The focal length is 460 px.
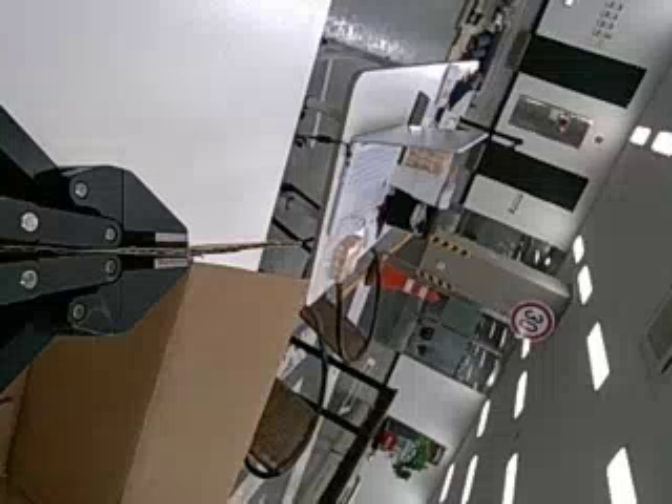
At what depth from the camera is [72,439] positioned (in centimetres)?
29.6

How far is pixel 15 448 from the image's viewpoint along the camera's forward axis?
32.4 cm

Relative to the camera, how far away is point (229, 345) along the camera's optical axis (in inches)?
12.37

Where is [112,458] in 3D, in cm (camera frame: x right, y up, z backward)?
(-13.4, -12.4, -28.3)

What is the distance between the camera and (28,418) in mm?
316

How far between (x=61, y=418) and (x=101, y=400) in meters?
0.039

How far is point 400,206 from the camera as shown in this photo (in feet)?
4.839

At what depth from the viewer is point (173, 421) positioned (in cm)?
29.7

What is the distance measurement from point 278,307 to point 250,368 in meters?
0.051

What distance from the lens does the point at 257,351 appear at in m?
0.345

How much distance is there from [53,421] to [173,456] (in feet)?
0.255

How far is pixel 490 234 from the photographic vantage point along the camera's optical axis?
8.413m

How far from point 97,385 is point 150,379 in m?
0.041

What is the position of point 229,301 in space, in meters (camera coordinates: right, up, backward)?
(-0.067, -0.032, -0.297)

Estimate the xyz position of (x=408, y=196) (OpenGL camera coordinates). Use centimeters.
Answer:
(23.8, 18.1, -146.6)

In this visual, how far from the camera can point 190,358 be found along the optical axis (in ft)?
0.928
